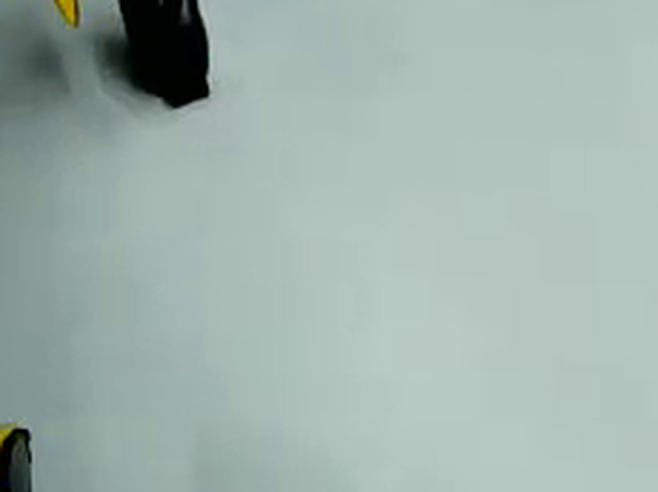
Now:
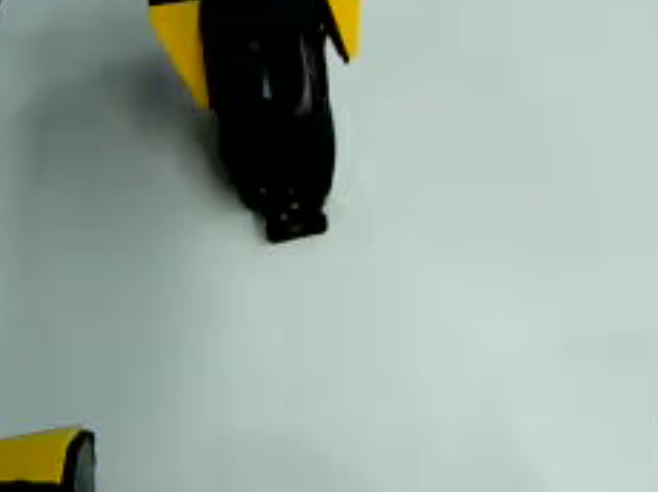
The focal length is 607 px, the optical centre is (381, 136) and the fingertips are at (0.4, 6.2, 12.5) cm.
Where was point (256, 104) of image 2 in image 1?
[150, 15]
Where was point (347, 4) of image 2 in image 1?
out of view
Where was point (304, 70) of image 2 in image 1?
out of view
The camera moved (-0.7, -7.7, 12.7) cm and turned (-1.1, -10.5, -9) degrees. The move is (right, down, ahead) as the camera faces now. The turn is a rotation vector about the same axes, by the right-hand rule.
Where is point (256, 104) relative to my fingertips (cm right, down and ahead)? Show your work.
Same point in image 1: (150, 15)
Lens distortion: too large to triangulate
Depth by eye ≈ 21.5 cm
Right of the camera = (x − centre x) × depth / focal length = (256 − 381) × 21.5 / 607 = -4.4 cm
Down from the camera = (y − centre y) × depth / focal length = (104 − 136) × 21.5 / 607 = -1.1 cm
From the fingertips = (right, down, depth) − fingertips = (-4.4, -1.1, 21.5) − (0.4, 6.2, 12.5) = (-4.8, -7.3, 9.0) cm
Between the fingers? no
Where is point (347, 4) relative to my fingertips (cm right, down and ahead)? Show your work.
Same point in image 1: out of view, so can't triangulate
Depth by eye ≈ 24.2 cm
Right of the camera = (x − centre x) × depth / focal length = (347 − 381) × 24.2 / 607 = -1.4 cm
Down from the camera = (y − centre y) × depth / focal length = (4 − 136) × 24.2 / 607 = -5.3 cm
From the fingertips = (right, down, depth) − fingertips = (-1.4, -5.3, 24.2) − (0.4, 6.2, 12.5) = (-1.8, -11.5, 11.7) cm
Between the fingers? no
